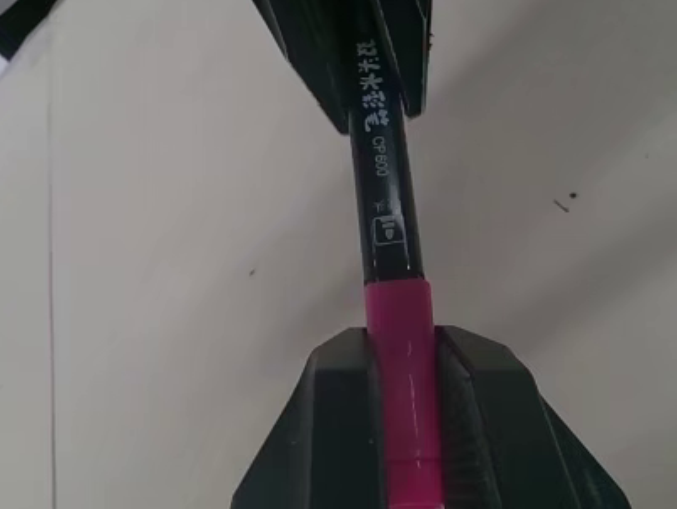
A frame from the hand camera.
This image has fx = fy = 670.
Figure out whether point (309,316) or point (66,257) is nearer the camera. point (309,316)
Tell me the distance between the camera and the pink cap at (403,396). Report lengths in centimeters. 9.2
Is point (482,437) farther from the camera than point (314,78)? No.
How far is point (551,236) from where the picture was taken in centimeters? 16.5
Tell me if point (22,19) is beyond 30cm from the camera. Yes.
Quick one: depth of point (504,437) in centimeters? 6.8
How far does the pink cap at (403,396) sit from point (551,236) in centimeters? 8.8
